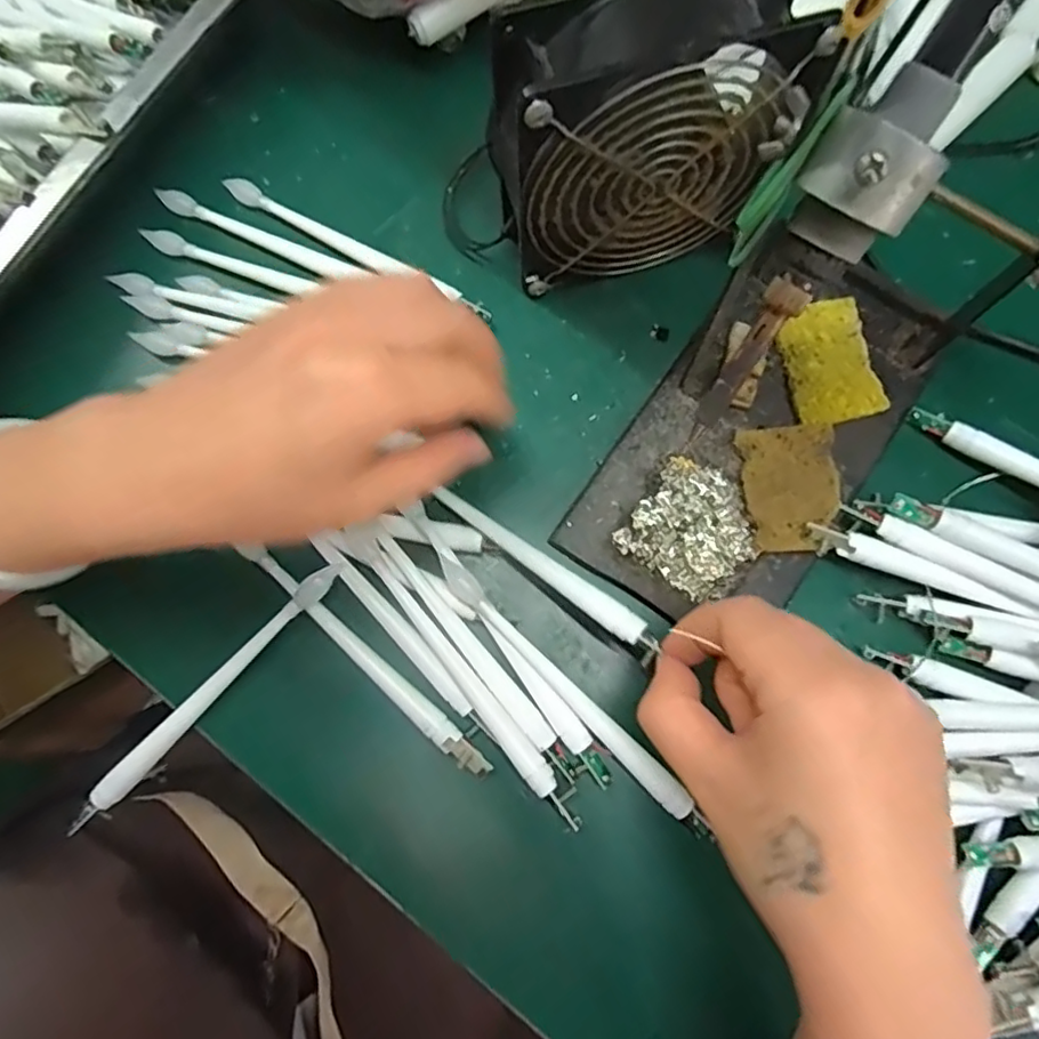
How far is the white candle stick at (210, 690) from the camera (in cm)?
28.3
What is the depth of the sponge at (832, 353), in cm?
30.7
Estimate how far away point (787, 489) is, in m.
0.288
